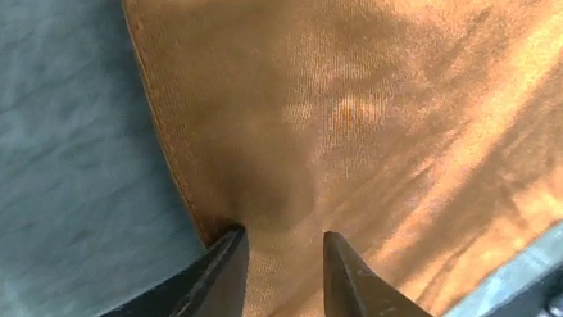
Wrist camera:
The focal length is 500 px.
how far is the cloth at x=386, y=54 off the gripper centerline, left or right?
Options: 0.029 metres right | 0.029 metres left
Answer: 0.029 metres right
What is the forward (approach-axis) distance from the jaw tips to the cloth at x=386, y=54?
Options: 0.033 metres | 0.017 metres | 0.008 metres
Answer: 0.033 metres
